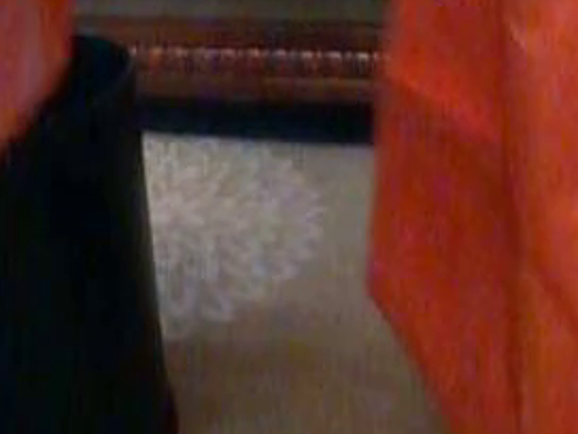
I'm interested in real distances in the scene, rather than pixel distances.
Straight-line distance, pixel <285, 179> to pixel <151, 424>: 484mm.
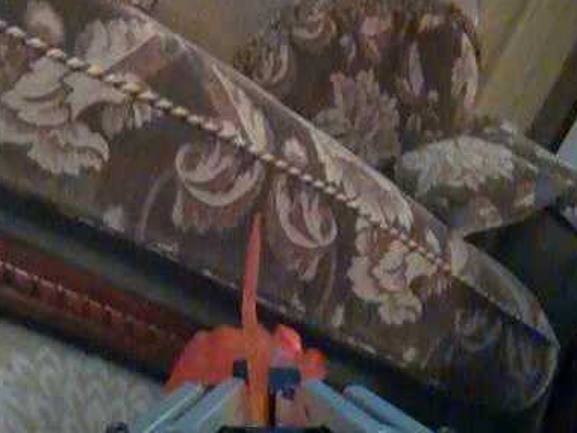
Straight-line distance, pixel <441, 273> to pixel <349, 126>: 589mm.
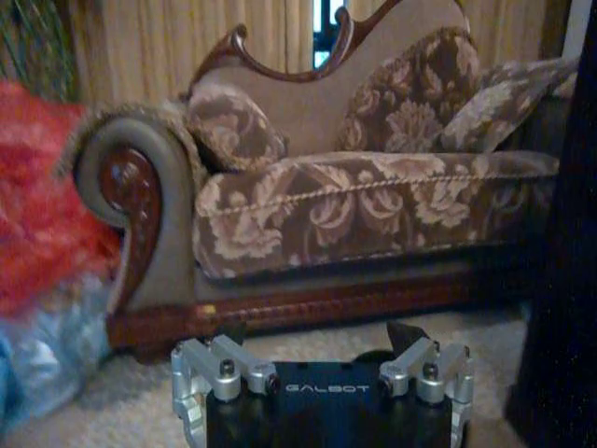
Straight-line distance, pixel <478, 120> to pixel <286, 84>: 975mm.
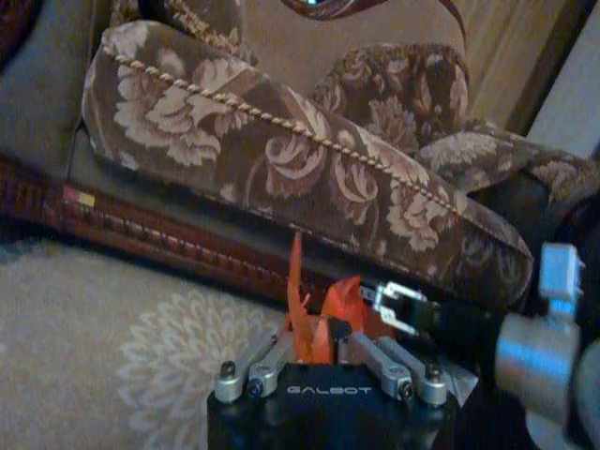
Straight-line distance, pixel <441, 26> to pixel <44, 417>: 2006mm.
